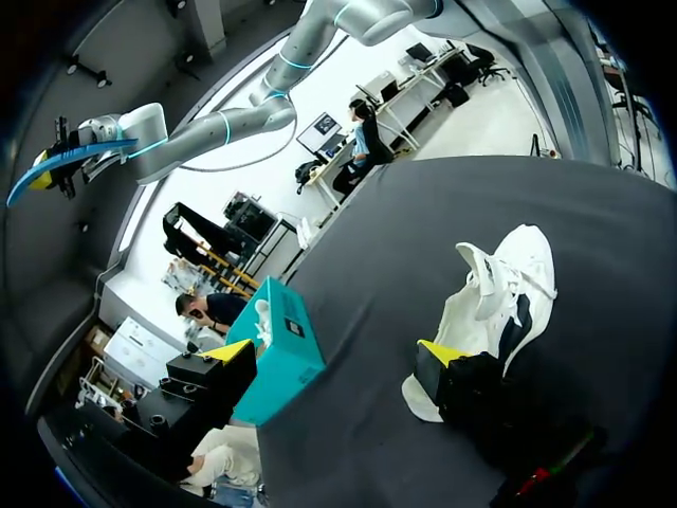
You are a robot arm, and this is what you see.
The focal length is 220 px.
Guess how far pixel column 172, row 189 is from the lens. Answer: Around 251.9 cm
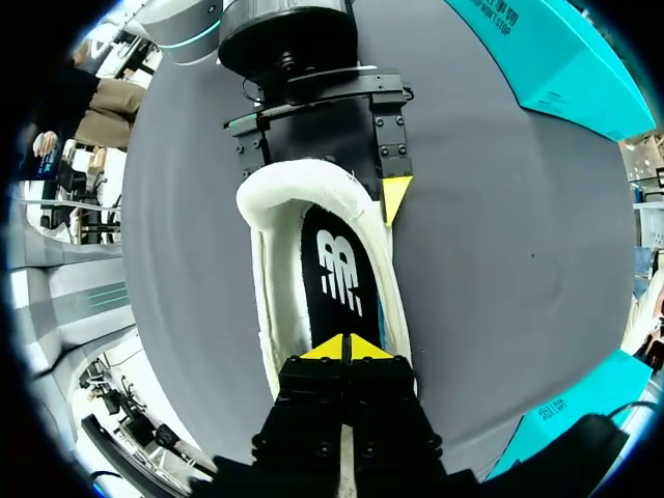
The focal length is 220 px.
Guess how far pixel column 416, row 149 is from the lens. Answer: Around 17.0 cm
